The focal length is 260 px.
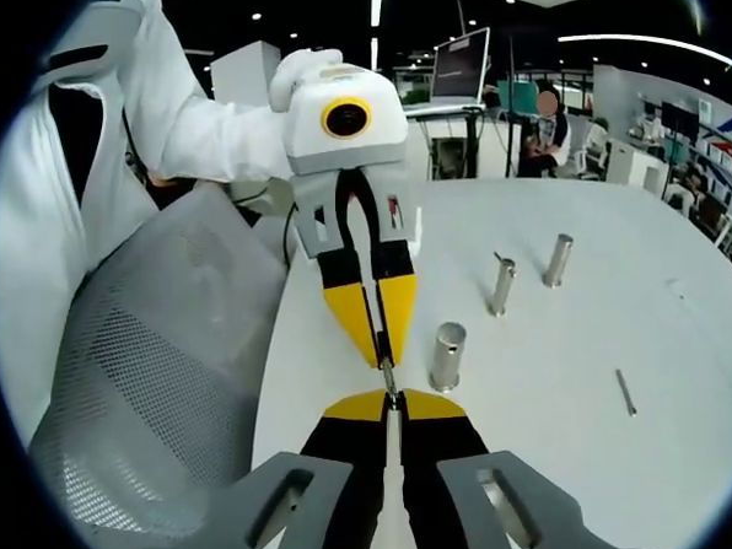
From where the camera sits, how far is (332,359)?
231 millimetres

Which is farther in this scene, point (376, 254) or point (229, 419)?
point (229, 419)

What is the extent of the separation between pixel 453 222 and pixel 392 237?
0.288 metres

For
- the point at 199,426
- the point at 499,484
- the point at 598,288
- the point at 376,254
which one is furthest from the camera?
the point at 598,288

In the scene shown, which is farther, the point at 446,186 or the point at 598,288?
the point at 446,186

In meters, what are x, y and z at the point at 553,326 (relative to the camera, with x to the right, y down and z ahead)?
(0.189, 0.053, 0.212)

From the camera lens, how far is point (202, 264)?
0.249 m

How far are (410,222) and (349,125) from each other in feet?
0.221

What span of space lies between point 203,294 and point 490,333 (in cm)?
29.9

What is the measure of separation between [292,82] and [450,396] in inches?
9.76

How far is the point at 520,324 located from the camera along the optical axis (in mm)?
224

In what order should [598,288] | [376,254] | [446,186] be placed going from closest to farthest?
[376,254] → [598,288] → [446,186]

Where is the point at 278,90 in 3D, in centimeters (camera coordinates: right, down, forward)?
(-5.6, -11.3, 12.5)

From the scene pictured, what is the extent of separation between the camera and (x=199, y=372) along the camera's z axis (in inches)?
8.09

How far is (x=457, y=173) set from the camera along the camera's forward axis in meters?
2.399

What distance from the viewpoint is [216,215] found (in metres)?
0.273

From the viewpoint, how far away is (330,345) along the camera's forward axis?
0.798 feet

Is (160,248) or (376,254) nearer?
(376,254)

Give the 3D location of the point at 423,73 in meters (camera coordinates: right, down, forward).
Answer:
(0.977, -3.707, 3.652)

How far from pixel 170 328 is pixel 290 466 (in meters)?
0.226

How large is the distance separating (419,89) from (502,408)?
16.962 feet

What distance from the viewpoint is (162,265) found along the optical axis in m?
0.207

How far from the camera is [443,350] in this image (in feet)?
0.517
